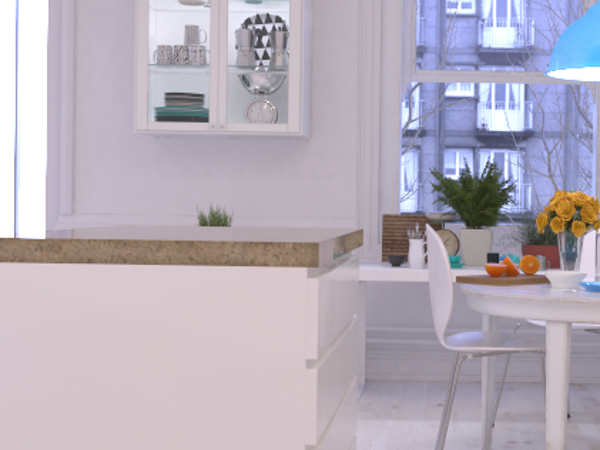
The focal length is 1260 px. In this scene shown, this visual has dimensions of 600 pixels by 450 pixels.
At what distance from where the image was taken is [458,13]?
6621 mm

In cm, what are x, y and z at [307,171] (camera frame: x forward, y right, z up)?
(658, 4, 28)

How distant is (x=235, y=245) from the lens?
2.31 m

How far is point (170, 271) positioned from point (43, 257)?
23 centimetres

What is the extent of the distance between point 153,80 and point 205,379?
4104 millimetres

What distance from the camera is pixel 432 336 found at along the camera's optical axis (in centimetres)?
652

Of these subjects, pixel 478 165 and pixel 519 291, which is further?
pixel 478 165

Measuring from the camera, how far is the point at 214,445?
232 centimetres

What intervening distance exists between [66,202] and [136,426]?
4497mm

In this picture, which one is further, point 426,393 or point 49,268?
point 426,393

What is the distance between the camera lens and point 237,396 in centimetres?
231

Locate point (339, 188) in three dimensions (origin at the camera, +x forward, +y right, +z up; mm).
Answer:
(6564, 209, 189)

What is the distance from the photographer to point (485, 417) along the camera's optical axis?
461cm

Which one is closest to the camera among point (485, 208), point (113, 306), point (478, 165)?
point (113, 306)

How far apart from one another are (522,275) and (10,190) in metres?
4.09

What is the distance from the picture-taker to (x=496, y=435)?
495 cm

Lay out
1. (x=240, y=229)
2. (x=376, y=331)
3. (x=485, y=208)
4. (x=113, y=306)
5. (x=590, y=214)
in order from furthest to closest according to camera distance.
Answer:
1. (x=376, y=331)
2. (x=485, y=208)
3. (x=590, y=214)
4. (x=240, y=229)
5. (x=113, y=306)

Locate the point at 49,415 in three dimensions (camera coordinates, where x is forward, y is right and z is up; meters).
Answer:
(2.35, -0.45, -0.34)

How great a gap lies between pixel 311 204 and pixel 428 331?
89cm

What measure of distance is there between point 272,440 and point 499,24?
4.66 m

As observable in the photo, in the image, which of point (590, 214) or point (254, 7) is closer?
point (590, 214)

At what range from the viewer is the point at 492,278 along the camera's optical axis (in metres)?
4.40

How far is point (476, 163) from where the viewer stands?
978 centimetres
